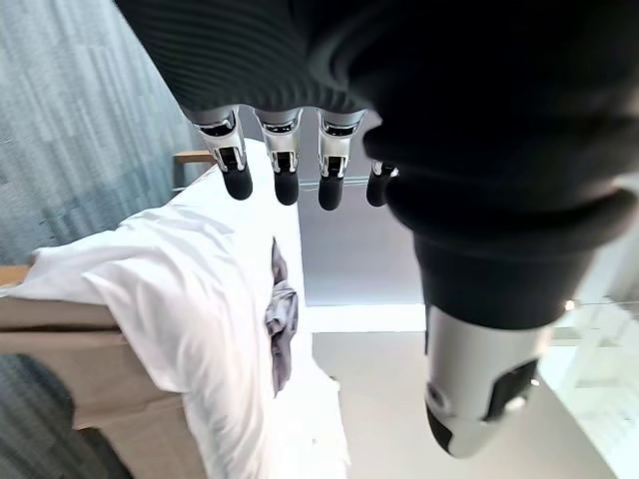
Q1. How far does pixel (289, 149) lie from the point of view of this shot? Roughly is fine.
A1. 0.17 m.

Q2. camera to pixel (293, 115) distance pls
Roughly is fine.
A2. 0.14 m.

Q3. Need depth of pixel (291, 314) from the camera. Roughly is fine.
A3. 0.84 m.

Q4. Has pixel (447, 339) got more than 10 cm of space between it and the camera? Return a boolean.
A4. False

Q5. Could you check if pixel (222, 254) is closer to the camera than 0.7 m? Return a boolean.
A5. True

